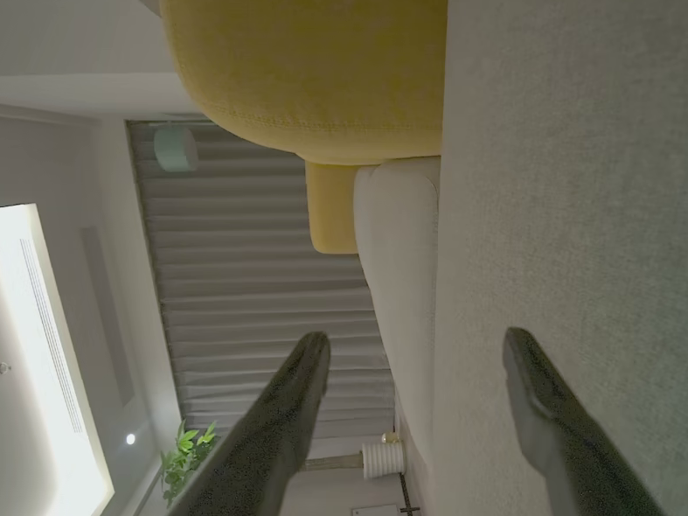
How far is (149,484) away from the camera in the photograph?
4.003m

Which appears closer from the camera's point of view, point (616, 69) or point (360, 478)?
point (616, 69)

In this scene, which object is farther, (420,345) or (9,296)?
(9,296)

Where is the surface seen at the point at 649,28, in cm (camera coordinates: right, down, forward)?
(9.4, -7.2, 12.6)

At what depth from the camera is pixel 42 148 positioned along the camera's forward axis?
10.580ft

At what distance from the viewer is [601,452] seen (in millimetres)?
63

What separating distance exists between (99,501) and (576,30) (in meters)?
4.360

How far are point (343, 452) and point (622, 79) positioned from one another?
423.7 cm

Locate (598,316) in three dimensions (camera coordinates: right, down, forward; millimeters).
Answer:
(95, 21, 148)

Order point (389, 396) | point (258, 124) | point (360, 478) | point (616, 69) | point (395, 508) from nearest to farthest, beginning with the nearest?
point (616, 69)
point (258, 124)
point (395, 508)
point (360, 478)
point (389, 396)

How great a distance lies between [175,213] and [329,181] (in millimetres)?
1673

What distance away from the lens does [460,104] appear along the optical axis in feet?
1.058

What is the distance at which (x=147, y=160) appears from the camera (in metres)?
3.887

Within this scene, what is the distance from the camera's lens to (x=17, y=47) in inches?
72.28

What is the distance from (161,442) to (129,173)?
2559mm

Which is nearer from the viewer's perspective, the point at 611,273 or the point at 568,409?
the point at 568,409

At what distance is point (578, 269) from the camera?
16.1cm

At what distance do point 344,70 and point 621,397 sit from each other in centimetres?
48.4

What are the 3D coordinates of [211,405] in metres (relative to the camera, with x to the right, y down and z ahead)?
(-1.296, 1.462, 4.342)

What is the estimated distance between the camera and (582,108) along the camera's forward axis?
16.0 centimetres

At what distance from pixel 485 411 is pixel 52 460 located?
13.227 ft

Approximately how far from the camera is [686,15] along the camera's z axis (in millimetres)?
112

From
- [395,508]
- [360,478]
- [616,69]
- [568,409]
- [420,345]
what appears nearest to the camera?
[568,409]
